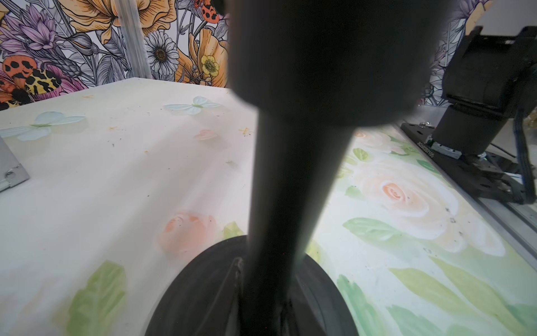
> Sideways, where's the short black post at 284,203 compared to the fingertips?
Right by 4 millimeters
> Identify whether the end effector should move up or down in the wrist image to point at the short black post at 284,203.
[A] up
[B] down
[A] up
